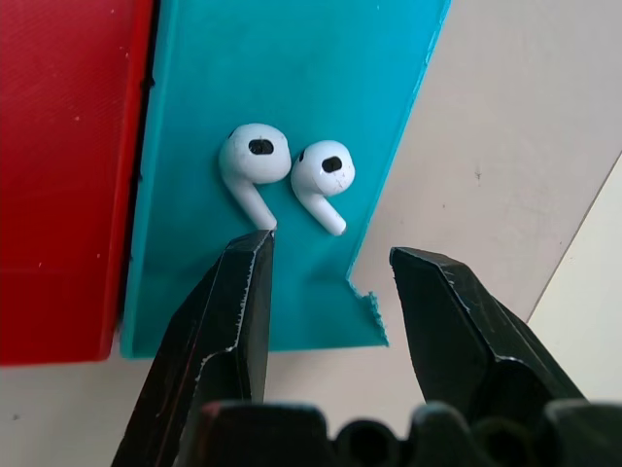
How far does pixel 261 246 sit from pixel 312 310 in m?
0.045

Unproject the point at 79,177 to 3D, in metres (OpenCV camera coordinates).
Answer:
(-0.048, -0.012, 0.081)

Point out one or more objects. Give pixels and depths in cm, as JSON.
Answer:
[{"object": "tray", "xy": [293, 68], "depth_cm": 9.8}]

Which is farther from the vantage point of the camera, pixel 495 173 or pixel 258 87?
pixel 495 173

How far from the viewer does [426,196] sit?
0.475 feet

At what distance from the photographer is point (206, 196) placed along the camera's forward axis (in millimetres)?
100

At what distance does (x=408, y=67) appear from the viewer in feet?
0.366

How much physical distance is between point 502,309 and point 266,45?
7.9 cm

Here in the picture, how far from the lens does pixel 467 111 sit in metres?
0.139

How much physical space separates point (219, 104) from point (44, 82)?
3.6 cm

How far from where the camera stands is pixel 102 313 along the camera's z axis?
0.087 meters

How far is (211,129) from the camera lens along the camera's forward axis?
0.094 m

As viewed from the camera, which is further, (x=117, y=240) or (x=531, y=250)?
(x=531, y=250)

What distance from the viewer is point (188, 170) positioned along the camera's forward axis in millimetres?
95

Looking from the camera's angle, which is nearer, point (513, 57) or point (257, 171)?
point (257, 171)

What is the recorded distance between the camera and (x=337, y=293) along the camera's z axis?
0.127 metres

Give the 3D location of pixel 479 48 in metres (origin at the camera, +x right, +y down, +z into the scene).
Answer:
(0.060, -0.063, 0.129)

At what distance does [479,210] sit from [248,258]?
126 mm
